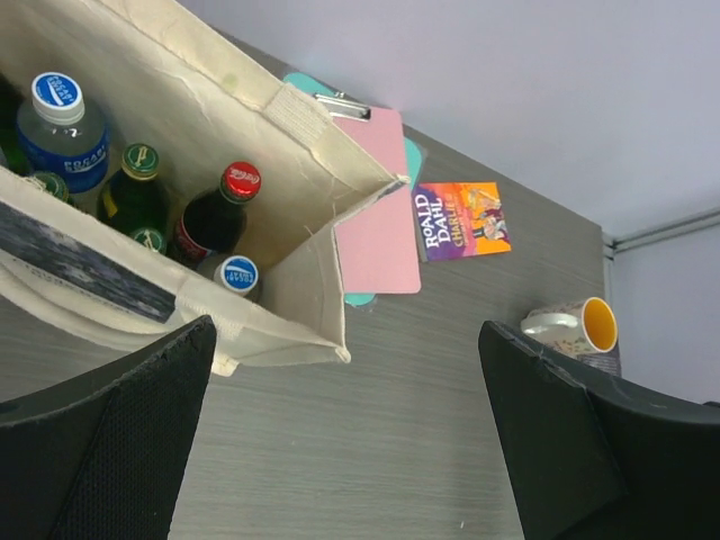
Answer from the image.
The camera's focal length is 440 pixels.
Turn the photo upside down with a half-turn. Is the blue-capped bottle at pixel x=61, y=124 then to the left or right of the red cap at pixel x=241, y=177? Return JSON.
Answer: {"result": "right"}
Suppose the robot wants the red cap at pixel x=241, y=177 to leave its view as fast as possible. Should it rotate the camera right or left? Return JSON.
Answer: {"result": "right"}
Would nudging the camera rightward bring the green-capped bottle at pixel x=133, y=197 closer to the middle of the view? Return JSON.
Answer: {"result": "no"}
